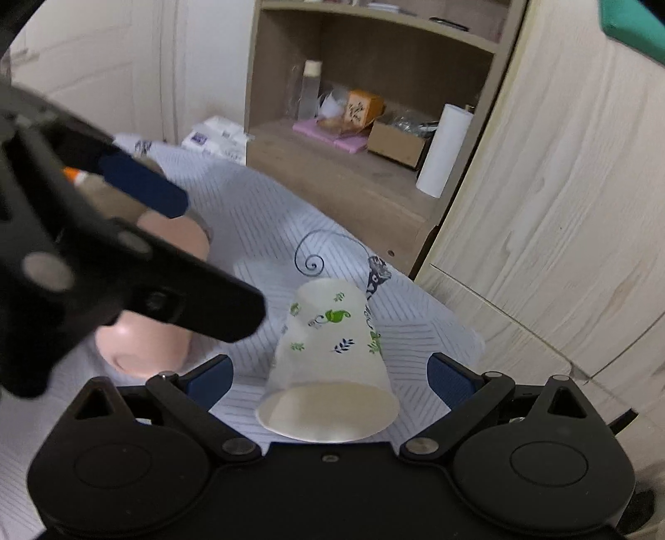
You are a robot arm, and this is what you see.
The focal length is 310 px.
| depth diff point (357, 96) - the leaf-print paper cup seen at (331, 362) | 0.521 m |
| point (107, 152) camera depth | 0.107 m |
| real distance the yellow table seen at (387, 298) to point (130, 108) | yellow table not found |
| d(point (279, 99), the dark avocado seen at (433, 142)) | dark avocado not found |
